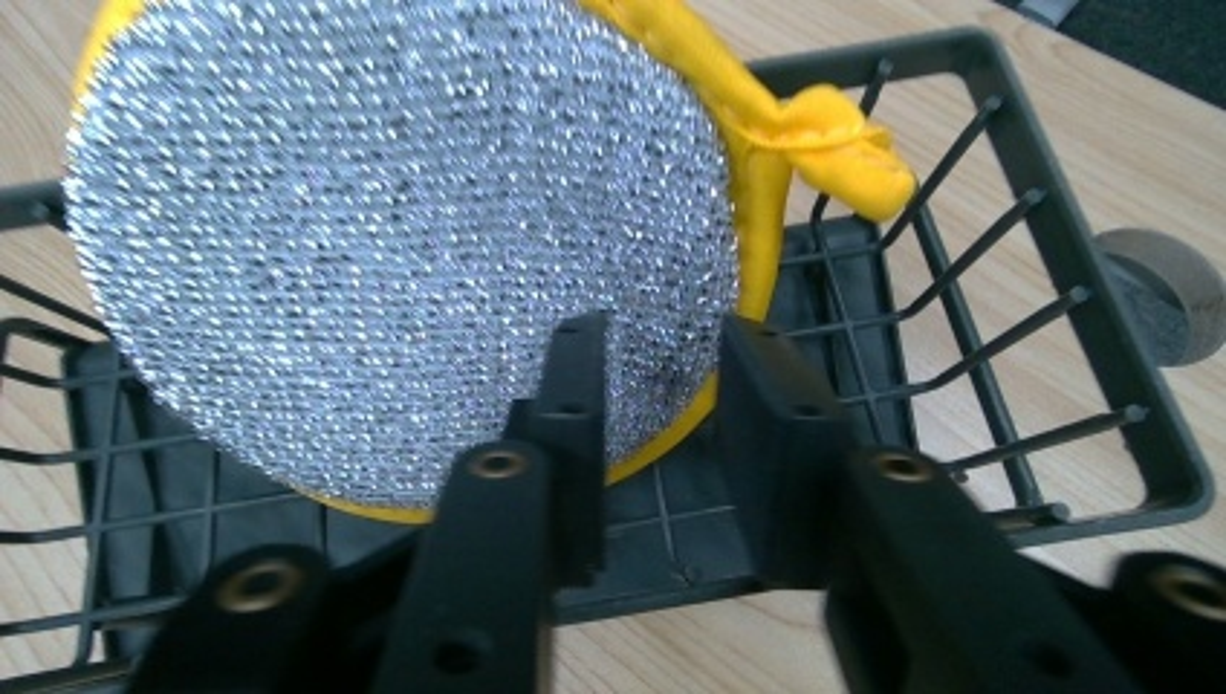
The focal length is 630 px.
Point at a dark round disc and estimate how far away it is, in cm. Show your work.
Location: (1158, 296)
Opposite edges: (1140, 229), (1207, 357)
Size in the image = √((1207 - 1140)² + (357 - 229)²) = 144 px
Real size ≈ 4.8 cm
Depth = focal length · real size / size in the image = 630 · 4.8 / 144 = 21.0 cm
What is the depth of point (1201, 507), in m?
0.09
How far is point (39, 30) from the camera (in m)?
0.27
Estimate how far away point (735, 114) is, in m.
0.10
